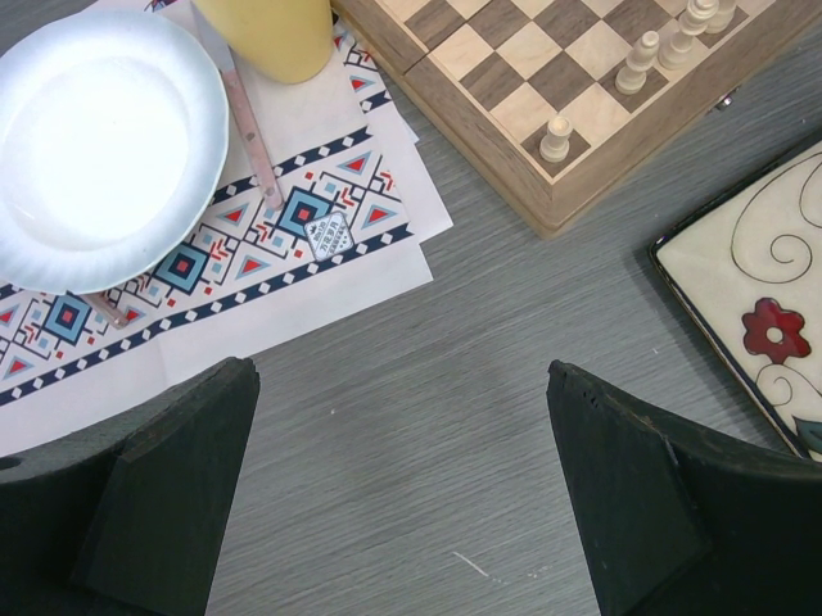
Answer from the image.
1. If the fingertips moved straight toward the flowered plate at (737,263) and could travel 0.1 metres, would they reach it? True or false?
false
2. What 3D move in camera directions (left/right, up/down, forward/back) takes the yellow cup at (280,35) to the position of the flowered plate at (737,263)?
right 0.271 metres, down 0.143 metres, back 0.018 metres
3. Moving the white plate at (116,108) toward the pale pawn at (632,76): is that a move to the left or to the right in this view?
right
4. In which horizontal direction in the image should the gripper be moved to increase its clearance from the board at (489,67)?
left
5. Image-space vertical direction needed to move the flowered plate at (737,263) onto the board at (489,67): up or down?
up
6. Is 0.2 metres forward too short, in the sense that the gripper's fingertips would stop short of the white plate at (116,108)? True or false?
true
